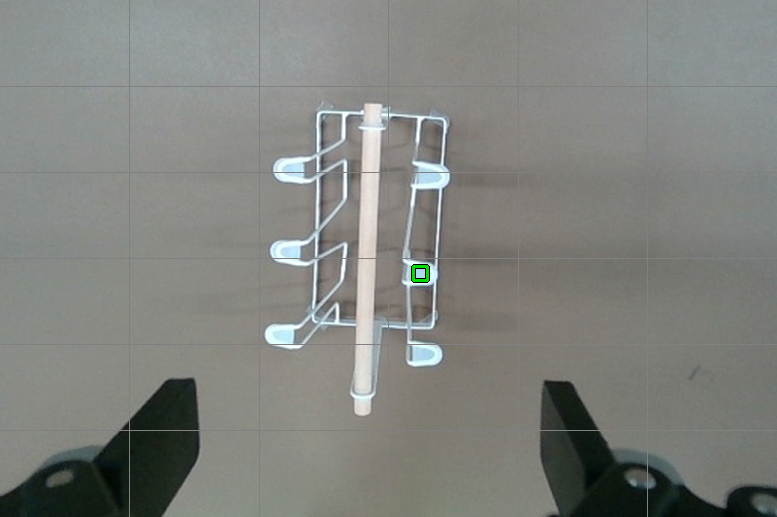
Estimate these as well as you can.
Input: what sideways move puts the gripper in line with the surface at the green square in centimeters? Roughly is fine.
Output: Right 2 centimeters
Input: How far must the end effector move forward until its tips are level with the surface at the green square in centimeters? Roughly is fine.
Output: 31 centimeters
